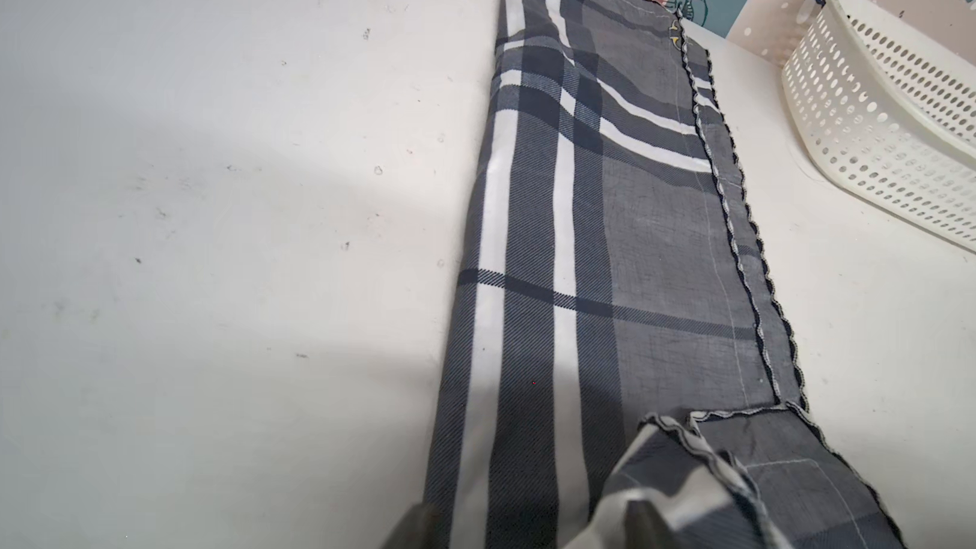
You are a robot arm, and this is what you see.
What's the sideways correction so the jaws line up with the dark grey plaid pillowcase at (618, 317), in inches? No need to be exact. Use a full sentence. The arm's lateral step to align the jaws with the dark grey plaid pillowcase at (618, 317) is 2 inches to the right.
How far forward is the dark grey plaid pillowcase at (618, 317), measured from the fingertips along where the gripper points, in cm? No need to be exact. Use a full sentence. The approach depth from the fingertips to the dark grey plaid pillowcase at (618, 317) is about 12 centimetres.
